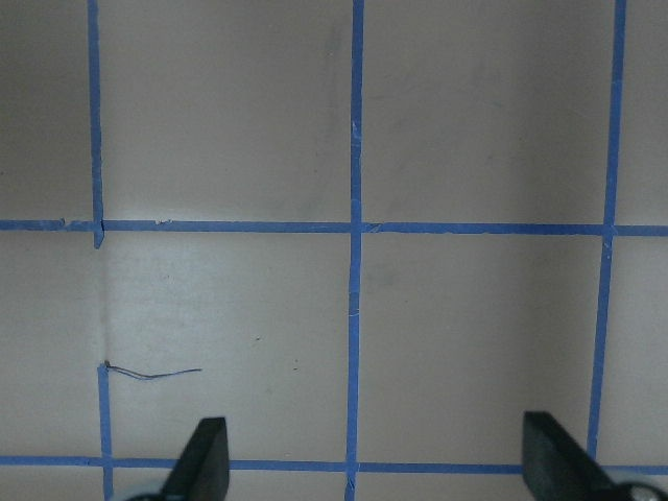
[request] Measure the straight-line distance from the spot at pixel (360, 373) to the spot at pixel (205, 109). Give it in centimeters. Digits only.
[reply] 29.3
[request] Compare the depth of the spot at pixel (571, 479) and the spot at pixel (205, 109). Which is farther?
[reply] spot at pixel (205, 109)
[request] Depth to the spot at pixel (360, 373), please. Give it in centimeters. Digits only.
[reply] 47.8
[request] Find the depth of the spot at pixel (347, 204). Give it in centimeters. Digits only.
[reply] 46.1
[request] Depth reading at the spot at pixel (314, 160), in centimeters? Digits only.
[reply] 45.6
